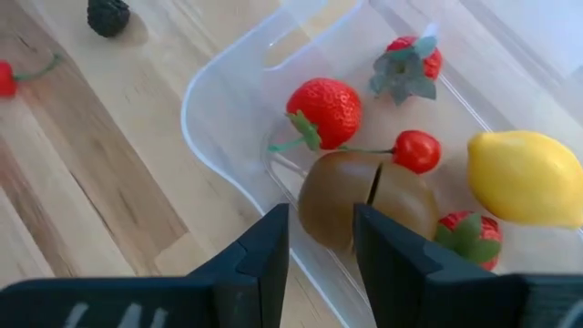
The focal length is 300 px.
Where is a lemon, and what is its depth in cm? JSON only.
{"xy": [523, 178], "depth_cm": 13.5}
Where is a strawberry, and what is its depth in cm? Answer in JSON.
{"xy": [325, 111], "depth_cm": 14.7}
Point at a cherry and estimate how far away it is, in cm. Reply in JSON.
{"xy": [418, 149], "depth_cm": 15.3}
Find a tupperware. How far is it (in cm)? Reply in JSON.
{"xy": [214, 137], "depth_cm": 18.9}
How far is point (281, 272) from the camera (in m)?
0.08
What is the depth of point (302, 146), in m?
0.18
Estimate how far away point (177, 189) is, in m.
0.19
